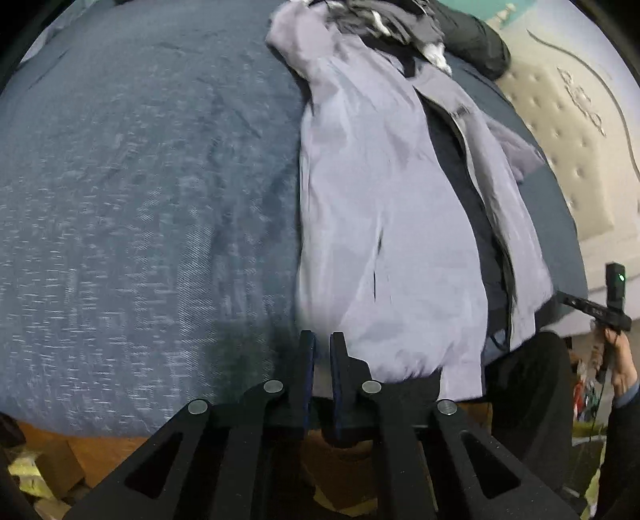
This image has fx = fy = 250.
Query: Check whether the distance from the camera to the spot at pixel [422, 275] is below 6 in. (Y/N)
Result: N
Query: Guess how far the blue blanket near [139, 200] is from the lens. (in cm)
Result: 16 cm
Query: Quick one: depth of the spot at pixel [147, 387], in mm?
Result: 132 mm
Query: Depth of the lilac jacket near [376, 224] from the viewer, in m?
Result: 0.21 m
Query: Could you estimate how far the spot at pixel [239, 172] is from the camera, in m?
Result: 0.20 m
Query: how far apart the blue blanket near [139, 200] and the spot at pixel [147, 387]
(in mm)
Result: 149 mm
